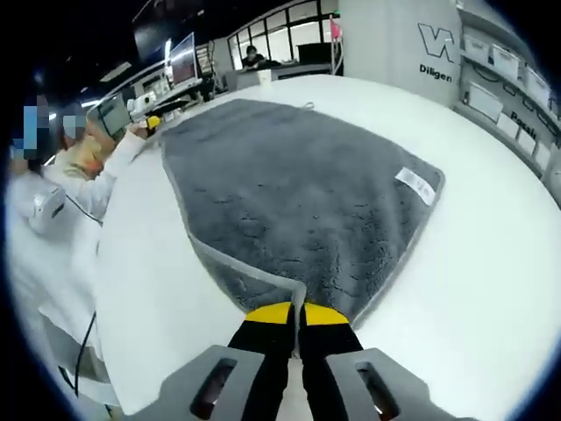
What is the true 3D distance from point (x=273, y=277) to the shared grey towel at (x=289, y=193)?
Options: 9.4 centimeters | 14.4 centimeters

9.4 centimeters

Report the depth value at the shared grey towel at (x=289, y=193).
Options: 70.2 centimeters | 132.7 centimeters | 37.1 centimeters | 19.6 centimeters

19.6 centimeters

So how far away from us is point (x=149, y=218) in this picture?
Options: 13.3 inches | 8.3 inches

8.3 inches

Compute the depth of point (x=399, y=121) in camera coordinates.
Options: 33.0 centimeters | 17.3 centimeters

33.0 centimeters

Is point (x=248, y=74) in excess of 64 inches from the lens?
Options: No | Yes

Yes

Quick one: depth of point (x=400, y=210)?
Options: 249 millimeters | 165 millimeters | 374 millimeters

165 millimeters

